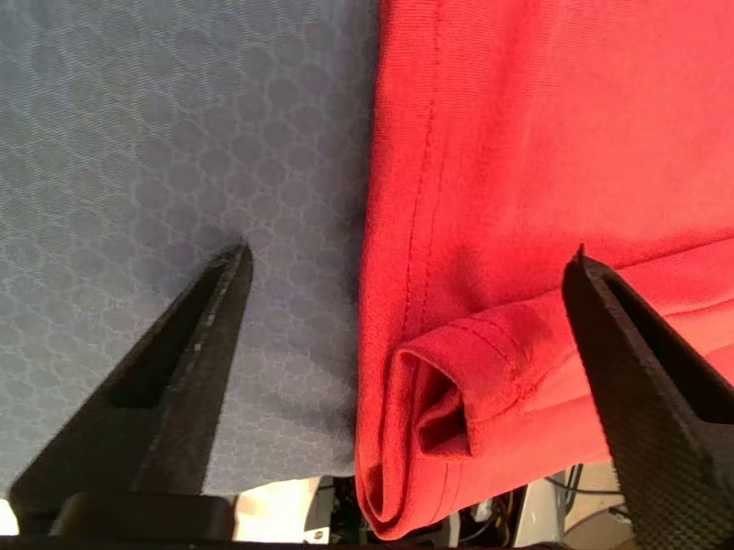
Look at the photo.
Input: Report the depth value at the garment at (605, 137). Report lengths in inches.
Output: Somewhere near 5.5 inches.
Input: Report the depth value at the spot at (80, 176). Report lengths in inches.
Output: Somewhere near 4.1 inches.
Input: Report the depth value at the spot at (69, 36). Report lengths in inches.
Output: Somewhere near 3.8 inches.
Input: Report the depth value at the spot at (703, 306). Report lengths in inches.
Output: Somewhere near 6.3 inches.
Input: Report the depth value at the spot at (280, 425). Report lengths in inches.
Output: Somewhere near 5.8 inches.
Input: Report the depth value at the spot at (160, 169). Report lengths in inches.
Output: Somewhere near 4.2 inches.
